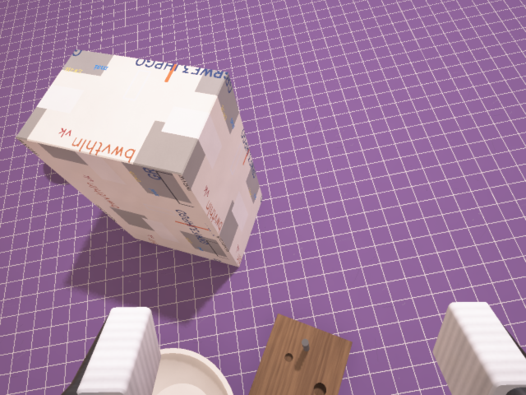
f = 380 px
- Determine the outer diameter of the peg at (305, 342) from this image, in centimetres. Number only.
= 0.5
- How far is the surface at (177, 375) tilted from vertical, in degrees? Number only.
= 43
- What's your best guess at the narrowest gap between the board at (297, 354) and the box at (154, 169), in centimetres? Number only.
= 5.9
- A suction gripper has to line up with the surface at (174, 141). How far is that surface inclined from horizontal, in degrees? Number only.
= 0
